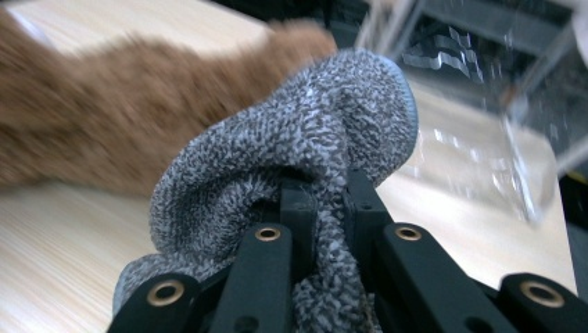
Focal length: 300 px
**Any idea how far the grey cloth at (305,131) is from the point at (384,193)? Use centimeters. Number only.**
25.4

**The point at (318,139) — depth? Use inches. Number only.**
3.5

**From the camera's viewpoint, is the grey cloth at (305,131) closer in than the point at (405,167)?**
Yes.

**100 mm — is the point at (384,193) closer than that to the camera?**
No.

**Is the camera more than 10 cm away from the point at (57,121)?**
Yes.

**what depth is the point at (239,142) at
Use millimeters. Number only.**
92

